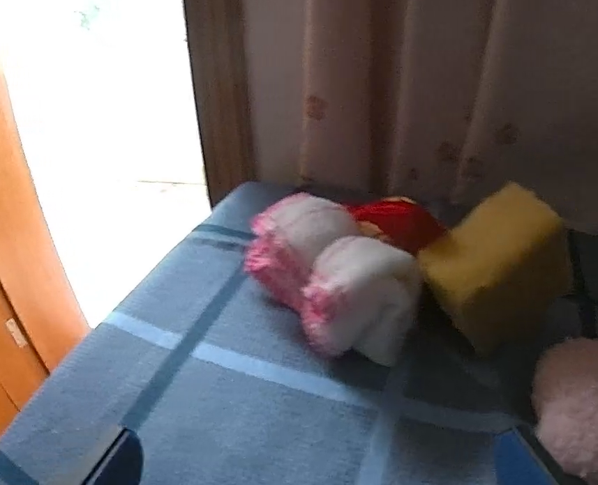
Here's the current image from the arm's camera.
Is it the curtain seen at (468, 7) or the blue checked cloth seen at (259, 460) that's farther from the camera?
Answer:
the curtain
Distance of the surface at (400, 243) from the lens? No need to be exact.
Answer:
about 8 inches
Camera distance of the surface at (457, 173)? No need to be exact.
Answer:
about 12 inches
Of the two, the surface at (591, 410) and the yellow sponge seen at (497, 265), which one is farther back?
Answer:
the yellow sponge seen at (497, 265)
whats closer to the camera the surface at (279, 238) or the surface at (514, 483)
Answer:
the surface at (514, 483)
